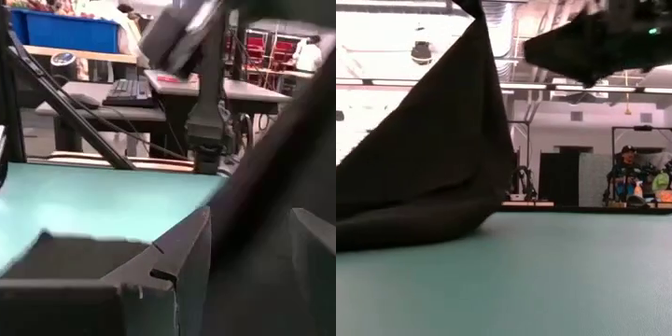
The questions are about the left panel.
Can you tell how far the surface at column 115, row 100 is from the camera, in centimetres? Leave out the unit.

92.9

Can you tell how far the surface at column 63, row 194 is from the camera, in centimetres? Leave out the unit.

54.8

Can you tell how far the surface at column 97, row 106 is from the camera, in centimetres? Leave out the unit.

88.9

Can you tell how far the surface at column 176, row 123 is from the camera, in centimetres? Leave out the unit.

86.2

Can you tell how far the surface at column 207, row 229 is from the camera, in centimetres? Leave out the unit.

8.8

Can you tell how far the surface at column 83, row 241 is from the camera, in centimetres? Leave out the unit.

42.8

